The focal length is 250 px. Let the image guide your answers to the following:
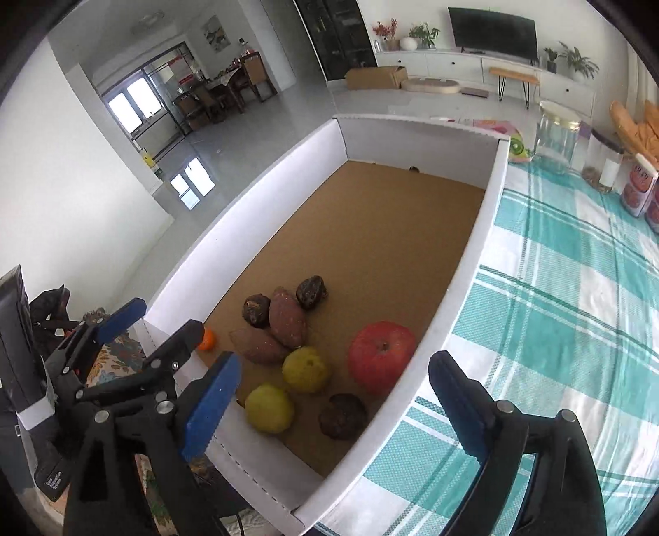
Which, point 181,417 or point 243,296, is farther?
point 243,296

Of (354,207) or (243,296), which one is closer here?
(243,296)

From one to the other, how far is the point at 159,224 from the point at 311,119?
169.7 cm

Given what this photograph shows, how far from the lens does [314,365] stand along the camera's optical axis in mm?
233

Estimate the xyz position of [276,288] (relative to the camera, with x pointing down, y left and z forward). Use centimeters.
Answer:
(0.7, 7.5, 32.7)

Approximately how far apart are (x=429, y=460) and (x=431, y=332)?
0.467 feet

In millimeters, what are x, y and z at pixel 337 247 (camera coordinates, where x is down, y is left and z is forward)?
(-50, -5, 350)

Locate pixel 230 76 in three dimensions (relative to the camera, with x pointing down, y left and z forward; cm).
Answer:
(-306.5, 152.7, 258.3)

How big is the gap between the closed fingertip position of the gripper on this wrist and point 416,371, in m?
0.06

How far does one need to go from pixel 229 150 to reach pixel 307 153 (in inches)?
101.05

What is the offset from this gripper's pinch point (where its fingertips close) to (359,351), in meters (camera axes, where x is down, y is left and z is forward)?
(0.022, -0.022, 0.086)

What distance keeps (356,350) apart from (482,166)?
0.32m

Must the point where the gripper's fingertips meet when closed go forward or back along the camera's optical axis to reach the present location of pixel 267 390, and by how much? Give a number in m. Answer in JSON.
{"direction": "forward", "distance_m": 0.103}

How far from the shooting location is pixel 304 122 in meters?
2.10

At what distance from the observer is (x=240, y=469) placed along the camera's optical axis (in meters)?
0.14

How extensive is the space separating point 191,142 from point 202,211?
2813 millimetres

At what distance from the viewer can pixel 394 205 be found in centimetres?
36.4

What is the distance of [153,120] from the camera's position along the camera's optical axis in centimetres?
322.5

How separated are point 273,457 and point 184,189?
275.8 centimetres

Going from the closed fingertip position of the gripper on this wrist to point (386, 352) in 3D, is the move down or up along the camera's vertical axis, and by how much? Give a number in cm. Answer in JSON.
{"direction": "down", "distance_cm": 2.1}

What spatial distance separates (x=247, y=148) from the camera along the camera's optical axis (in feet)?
7.13

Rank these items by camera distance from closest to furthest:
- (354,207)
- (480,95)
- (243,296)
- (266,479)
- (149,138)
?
(266,479) < (243,296) < (354,207) < (480,95) < (149,138)

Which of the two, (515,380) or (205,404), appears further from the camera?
(515,380)

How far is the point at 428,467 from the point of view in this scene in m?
0.18

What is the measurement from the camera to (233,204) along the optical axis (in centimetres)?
32.2

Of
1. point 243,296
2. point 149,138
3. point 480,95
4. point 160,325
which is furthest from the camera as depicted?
point 149,138

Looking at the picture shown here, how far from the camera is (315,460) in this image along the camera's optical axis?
0.701ft
